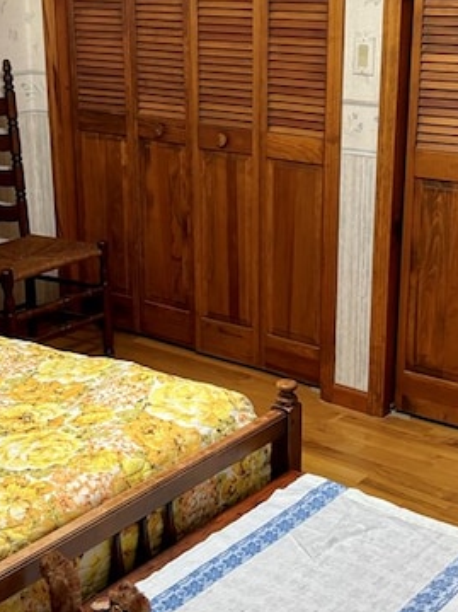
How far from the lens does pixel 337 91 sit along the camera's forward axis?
3543 mm

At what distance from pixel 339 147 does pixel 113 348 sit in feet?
4.05

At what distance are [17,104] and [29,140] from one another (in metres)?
0.16

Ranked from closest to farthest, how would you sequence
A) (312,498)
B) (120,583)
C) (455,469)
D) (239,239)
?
(120,583) < (312,498) < (455,469) < (239,239)

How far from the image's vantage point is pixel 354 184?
3588 mm

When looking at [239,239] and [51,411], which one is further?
[239,239]

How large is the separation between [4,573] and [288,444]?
0.81 meters

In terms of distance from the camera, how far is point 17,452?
209 cm

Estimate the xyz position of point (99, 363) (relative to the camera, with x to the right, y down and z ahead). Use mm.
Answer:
(-305, 135, 2556)

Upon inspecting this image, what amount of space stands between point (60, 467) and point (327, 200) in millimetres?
1890

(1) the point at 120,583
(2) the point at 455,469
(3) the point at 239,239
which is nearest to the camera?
(1) the point at 120,583

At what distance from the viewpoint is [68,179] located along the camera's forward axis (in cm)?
443

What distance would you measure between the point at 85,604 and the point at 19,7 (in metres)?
3.11

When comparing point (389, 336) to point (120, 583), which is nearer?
point (120, 583)

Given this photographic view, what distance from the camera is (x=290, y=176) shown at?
3779 mm

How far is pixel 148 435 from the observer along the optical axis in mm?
2169

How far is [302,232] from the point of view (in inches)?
150

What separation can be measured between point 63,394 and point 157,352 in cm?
190

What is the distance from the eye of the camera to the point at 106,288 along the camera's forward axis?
4.12 meters

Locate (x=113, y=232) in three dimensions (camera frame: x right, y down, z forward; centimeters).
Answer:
(-47, -30, 440)

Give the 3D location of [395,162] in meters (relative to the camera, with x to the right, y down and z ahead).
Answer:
(0.53, -0.46, 3.47)

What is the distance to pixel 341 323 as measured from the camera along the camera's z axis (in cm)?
376

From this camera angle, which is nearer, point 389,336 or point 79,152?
point 389,336
